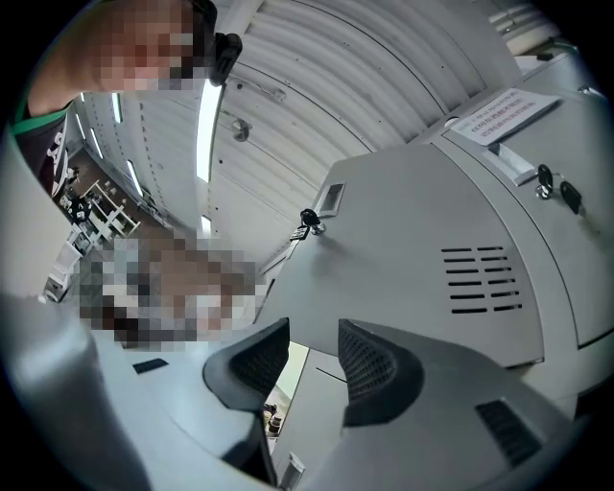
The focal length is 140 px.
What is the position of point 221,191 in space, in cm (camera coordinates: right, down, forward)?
(-154.8, -100.2, 220.0)

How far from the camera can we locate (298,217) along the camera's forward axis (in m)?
2.168

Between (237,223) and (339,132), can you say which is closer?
(339,132)

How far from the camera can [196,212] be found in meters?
2.945

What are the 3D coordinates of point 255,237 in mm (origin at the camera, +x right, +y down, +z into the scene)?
(-1170, -244, 3007)

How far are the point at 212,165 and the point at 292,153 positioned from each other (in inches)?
53.84

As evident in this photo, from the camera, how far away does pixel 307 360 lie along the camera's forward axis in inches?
8.27

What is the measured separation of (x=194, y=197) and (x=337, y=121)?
3056 mm

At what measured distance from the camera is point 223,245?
150.23 inches

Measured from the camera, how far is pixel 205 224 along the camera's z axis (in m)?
2.579

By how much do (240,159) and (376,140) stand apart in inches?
63.99

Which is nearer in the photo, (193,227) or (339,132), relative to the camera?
(339,132)

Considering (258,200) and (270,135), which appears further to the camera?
(258,200)

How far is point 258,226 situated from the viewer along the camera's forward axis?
2687 millimetres

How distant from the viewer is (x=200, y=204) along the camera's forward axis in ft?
8.695

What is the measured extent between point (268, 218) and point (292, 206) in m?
0.593

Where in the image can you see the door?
[413,248]

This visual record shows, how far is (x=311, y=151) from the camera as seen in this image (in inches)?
52.20
